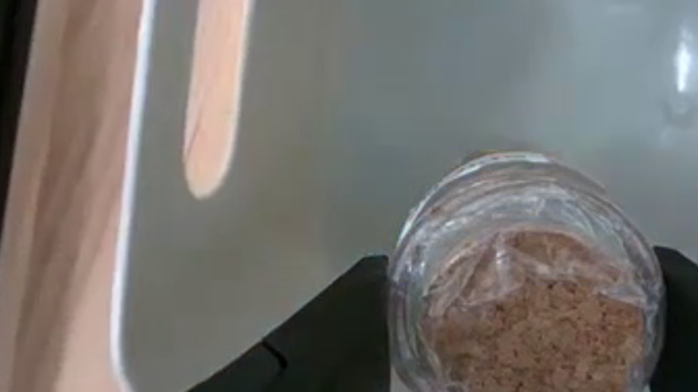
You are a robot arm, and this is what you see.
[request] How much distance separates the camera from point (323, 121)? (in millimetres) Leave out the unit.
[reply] 172
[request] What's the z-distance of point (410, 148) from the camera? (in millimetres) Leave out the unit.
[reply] 170
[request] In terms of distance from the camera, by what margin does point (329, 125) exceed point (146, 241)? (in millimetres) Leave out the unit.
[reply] 67
